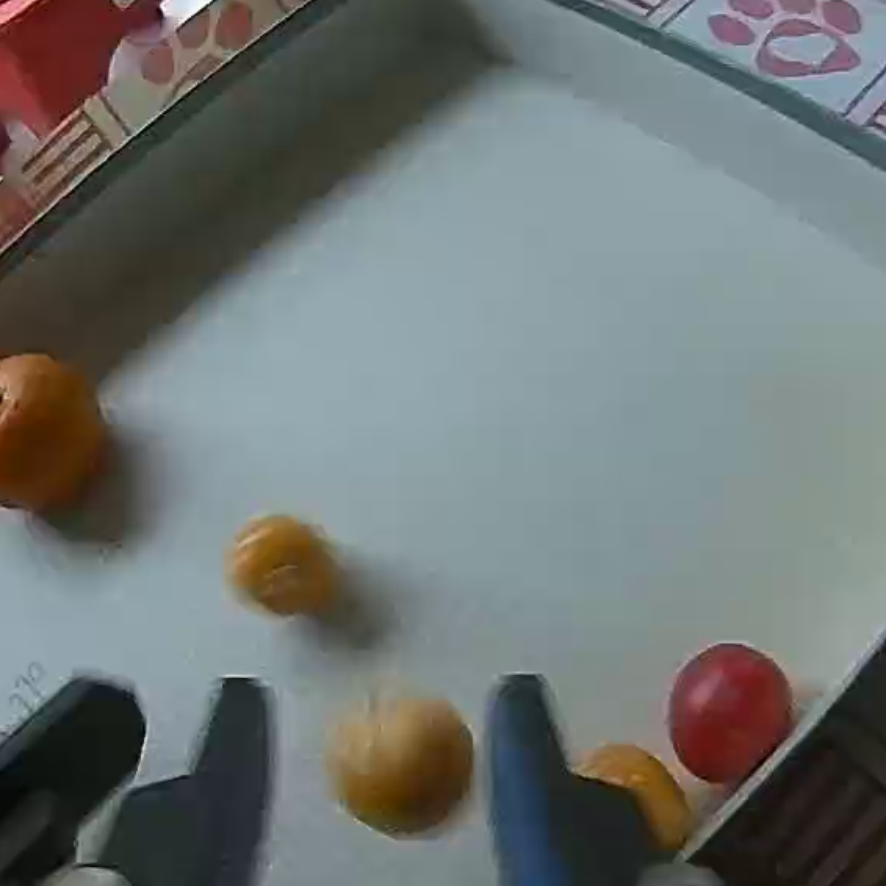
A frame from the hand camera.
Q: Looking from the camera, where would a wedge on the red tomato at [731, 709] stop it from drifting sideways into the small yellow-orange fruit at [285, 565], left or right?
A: Left.
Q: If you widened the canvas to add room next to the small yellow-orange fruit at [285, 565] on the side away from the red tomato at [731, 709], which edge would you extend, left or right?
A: Left.
